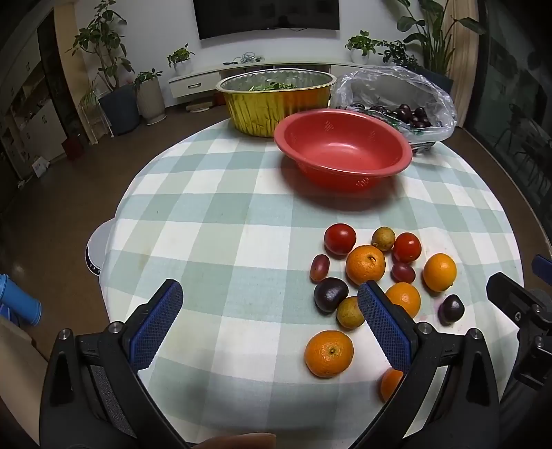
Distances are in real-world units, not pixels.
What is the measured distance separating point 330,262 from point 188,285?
14.6 centimetres

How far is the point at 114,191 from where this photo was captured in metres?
1.19

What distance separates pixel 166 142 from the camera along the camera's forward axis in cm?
152.3

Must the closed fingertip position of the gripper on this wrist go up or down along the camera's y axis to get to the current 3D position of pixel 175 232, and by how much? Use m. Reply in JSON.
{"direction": "up", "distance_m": 0.022}

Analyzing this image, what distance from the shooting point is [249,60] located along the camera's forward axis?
5.144 feet

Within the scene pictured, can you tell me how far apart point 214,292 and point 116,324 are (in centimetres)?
13.4

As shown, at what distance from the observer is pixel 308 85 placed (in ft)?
1.43

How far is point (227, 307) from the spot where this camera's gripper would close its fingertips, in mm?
79

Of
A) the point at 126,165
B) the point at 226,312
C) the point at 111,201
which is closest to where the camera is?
the point at 226,312

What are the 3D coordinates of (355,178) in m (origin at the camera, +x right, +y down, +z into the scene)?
(0.098, -0.050, 0.225)

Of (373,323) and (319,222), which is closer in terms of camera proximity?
(373,323)

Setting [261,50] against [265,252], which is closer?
[265,252]

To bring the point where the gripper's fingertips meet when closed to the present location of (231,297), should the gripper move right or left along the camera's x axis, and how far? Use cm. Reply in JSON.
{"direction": "left", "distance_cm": 3.5}

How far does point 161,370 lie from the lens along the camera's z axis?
0.14 meters

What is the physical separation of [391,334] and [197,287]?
179 mm

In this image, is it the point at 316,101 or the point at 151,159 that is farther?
the point at 151,159

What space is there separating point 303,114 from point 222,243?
242mm

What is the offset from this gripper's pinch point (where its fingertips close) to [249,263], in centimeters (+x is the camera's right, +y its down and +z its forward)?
(-2.0, 0.7, 8.3)

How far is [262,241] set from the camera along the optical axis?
0.23 m

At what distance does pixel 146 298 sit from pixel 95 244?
0.45 metres

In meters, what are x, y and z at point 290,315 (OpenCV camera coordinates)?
(0.019, 0.082, 0.175)

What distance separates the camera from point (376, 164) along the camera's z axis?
0.30 m

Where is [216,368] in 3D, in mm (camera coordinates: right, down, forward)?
(-44, 124, 146)

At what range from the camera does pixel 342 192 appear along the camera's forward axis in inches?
10.62

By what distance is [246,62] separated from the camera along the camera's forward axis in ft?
5.07

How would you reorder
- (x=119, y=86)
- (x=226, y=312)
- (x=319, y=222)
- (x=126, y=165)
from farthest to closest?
(x=119, y=86) > (x=126, y=165) > (x=319, y=222) > (x=226, y=312)

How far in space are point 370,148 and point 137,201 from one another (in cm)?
39.4
